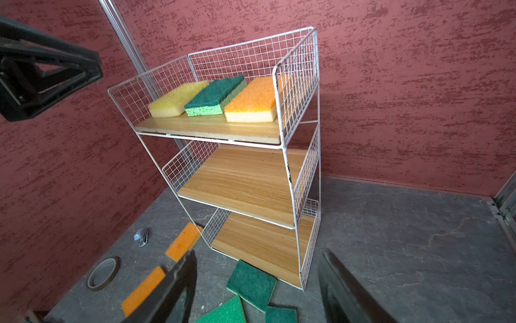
Does the yellow sponge at (x=169, y=105) sit left of your fingertips? Answer in JSON.
Answer:
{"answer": true}
Compared with the yellow sponge at (x=169, y=105), is the dark green sponge at (x=250, y=283) down or up in the picture? Answer in JSON.
Answer:
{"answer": "down"}
The dark green sponge at (x=250, y=283): which way does the yellow sponge at (x=169, y=105) have to move to get there, right or left? Answer in JSON.
Answer:
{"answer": "right"}
